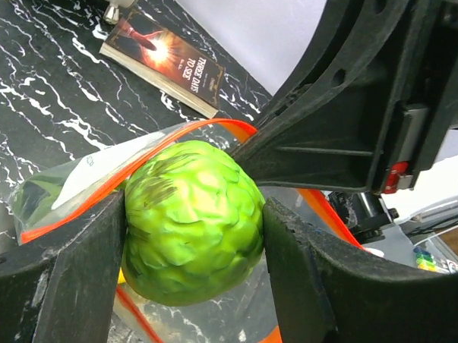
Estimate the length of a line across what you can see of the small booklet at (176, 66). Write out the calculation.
Physical size ≈ 20.2 cm
Edge pixels: (115, 28), (217, 92)
Size in pixels = √((217 - 115)² + (92 - 28)²) = 120 px
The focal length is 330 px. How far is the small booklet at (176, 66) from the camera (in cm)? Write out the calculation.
Depth = focal length · physical size / size in pixels = 330 · 20.2 / 120 = 55.5 cm
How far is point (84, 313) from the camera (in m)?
0.101
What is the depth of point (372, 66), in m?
0.141
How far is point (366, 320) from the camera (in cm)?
6.0
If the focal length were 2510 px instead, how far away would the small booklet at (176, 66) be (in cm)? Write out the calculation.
Depth = focal length · physical size / size in pixels = 2510 · 20.2 / 120 = 422.5 cm
